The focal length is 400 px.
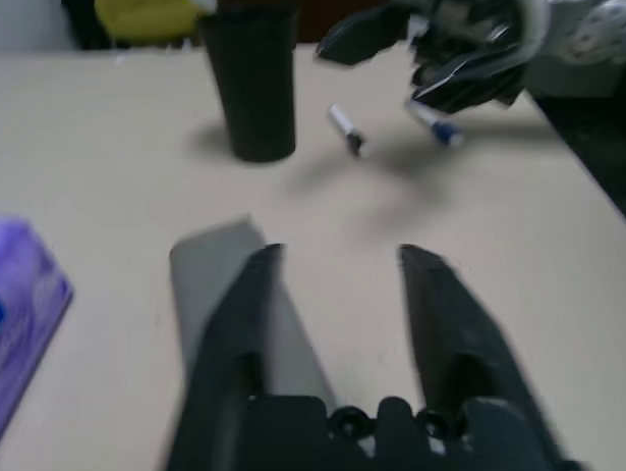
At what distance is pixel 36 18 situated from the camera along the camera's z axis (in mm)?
1631

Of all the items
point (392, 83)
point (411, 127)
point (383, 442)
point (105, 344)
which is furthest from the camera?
point (392, 83)

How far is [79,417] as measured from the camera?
190 mm

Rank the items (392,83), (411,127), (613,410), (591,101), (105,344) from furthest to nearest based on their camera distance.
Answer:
(591,101) > (392,83) > (411,127) > (105,344) > (613,410)

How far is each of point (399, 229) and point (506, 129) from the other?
18.9cm

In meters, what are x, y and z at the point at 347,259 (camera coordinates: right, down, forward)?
(0.023, 0.015, 0.261)

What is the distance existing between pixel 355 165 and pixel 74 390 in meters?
0.259

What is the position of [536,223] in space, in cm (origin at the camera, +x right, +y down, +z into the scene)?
(15.4, -0.8, 27.4)

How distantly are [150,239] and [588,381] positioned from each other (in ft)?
0.910

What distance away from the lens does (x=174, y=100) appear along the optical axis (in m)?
0.501

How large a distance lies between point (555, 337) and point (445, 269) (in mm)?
138

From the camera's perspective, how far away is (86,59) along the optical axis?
2.240ft

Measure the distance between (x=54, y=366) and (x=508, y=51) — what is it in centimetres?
31.4

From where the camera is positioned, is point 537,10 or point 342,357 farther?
point 537,10

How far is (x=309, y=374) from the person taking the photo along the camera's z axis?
0.171 m

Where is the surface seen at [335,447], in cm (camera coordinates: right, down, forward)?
(0.3, 3.0, 5.6)

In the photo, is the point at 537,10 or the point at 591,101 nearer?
the point at 537,10

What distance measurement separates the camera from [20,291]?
0.665ft

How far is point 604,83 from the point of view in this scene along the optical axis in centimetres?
200.0

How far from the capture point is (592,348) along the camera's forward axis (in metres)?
0.198

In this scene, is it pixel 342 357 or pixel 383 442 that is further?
pixel 342 357

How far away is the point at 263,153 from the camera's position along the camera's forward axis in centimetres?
35.2

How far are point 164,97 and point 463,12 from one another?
1.292ft
